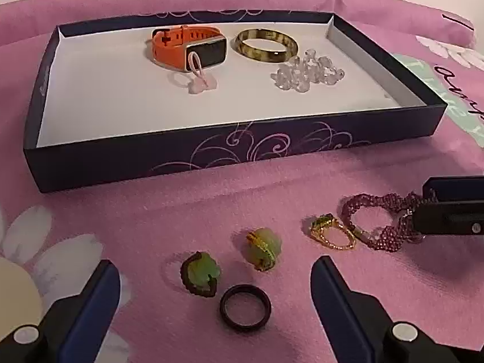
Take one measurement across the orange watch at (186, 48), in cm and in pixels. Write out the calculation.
Physical span ≈ 6.3 cm
Edges: (152, 48), (226, 48)
Span in the image = 226 - 152 = 74 px
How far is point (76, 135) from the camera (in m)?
0.216
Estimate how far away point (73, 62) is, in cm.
28.6
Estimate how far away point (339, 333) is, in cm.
8.7
